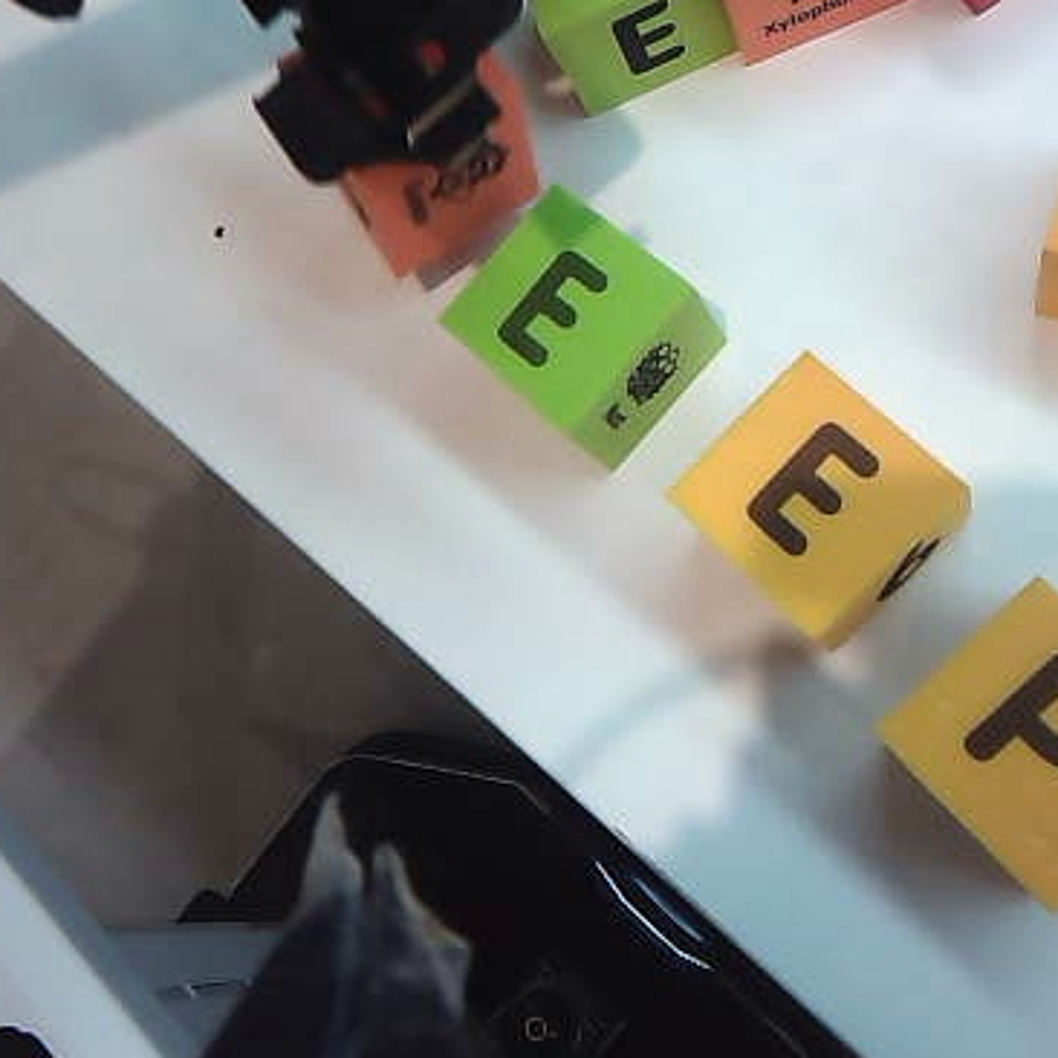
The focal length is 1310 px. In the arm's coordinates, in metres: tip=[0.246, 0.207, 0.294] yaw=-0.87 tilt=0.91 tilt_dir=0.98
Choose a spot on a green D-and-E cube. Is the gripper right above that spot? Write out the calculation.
Green D-and-E cube: at (573, 313)
Where the gripper would land: (814, 848)
Gap right in the image ≈ -0.047 m
Gap up in the image ≈ 0.131 m
Image right, in the arm's axes = (cos(yaw), sin(yaw)) = (cos(-0.87), sin(-0.87)) = (0.645, -0.764)
Image up, in the arm's axes = (-sin(yaw), cos(yaw)) = (0.764, 0.645)
Move = gap right × image right + gap up × image up = -0.047 × (0.645, -0.764) + 0.131 × (0.764, 0.645) = (0.070, 0.120) m
Target = tip + move = (0.246, 0.207) + (0.070, 0.120) = (0.316, 0.327) m
Distance to move = √(0.070² + 0.120²) = 0.139 m
Lined up (within 0.02 m)? 0.139 ≥ 0.02, so no
